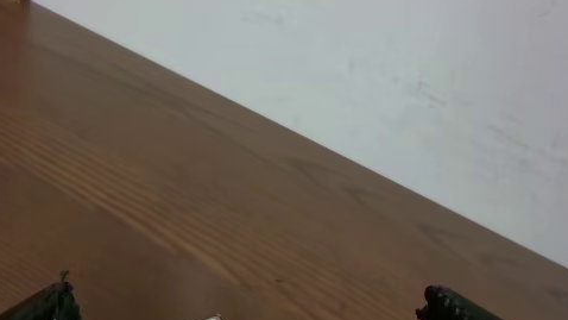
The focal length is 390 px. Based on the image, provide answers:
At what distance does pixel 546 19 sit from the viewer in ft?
1.680

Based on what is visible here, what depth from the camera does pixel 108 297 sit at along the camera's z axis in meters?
0.256

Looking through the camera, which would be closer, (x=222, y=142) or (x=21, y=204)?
(x=21, y=204)

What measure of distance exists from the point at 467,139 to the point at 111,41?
58.2 cm

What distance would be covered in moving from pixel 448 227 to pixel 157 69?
1.661ft

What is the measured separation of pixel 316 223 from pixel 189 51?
0.355m

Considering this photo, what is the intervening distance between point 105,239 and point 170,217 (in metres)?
0.065

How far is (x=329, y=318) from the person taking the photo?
0.329 metres

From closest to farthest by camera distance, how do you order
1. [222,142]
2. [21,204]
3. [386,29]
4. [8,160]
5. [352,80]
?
1. [21,204]
2. [8,160]
3. [222,142]
4. [386,29]
5. [352,80]

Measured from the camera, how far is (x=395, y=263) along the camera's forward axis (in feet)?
1.449

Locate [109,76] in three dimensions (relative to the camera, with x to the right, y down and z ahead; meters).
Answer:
(-0.239, -0.114, 0.518)

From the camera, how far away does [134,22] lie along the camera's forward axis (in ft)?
2.011

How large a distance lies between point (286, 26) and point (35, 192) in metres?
0.409

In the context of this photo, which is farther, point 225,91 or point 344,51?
point 225,91

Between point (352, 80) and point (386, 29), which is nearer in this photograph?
point (386, 29)

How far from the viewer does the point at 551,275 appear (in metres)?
0.596

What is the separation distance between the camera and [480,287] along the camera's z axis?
0.478 meters

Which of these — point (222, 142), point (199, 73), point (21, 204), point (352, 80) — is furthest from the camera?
point (199, 73)

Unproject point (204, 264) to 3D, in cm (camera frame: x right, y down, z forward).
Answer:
(-6.7, 8.8, 31.8)

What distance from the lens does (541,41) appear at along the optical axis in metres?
0.523

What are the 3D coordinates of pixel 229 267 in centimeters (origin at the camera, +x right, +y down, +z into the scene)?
(-4.7, 9.2, 32.9)

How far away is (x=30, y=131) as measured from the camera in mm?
358

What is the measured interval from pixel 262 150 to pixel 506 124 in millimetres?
356
